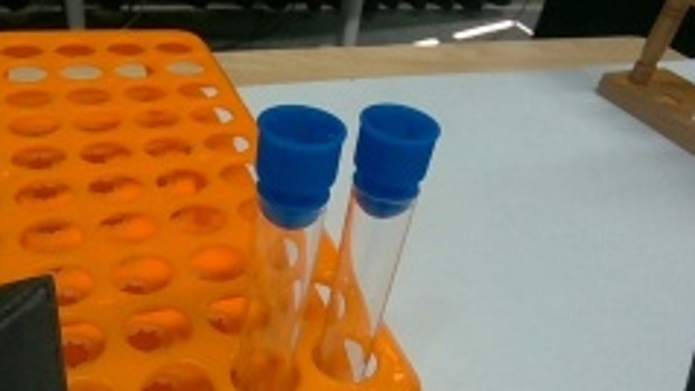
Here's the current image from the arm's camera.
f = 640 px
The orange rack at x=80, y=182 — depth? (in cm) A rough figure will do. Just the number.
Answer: 21
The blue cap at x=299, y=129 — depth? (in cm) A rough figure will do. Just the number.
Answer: 12
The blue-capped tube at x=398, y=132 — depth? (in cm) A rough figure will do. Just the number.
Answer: 13
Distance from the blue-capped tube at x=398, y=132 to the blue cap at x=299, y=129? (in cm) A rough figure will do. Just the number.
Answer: 2
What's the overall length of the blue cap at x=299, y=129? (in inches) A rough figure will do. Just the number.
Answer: 1
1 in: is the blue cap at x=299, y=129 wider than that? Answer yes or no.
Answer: No
